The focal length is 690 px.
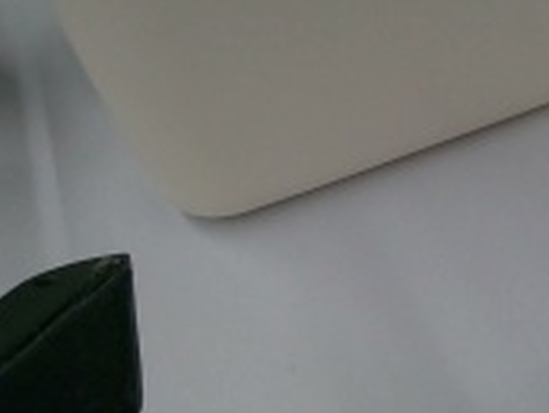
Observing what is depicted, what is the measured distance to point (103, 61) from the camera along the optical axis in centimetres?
23.8

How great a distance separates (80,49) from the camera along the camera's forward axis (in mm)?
240

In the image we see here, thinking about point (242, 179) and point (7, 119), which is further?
point (7, 119)

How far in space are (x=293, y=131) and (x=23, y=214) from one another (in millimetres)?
144

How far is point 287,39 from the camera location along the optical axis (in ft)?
0.780

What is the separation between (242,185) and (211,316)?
0.052m

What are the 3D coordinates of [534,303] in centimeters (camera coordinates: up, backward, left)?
(-3.6, -24.5, -9.7)

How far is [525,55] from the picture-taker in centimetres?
27.5

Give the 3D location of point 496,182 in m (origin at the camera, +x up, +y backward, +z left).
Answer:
(0.010, -0.287, -0.096)

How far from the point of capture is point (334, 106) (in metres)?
0.265

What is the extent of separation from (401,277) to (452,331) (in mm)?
32

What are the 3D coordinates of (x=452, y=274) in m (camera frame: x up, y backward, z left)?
(-0.027, -0.263, -0.070)

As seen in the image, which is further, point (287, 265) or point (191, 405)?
point (287, 265)

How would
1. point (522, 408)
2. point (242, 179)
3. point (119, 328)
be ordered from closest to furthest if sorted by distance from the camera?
point (119, 328) < point (522, 408) < point (242, 179)

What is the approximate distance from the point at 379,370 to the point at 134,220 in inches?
5.31

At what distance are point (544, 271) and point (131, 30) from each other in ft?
0.552

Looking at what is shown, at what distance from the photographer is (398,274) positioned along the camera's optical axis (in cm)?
26.9

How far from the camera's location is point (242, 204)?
29.0 cm

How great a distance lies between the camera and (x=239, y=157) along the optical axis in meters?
0.269

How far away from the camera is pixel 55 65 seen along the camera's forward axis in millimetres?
418

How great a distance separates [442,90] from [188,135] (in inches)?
4.01

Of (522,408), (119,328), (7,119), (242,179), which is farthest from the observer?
(7,119)

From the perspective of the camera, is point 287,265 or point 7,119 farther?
point 7,119
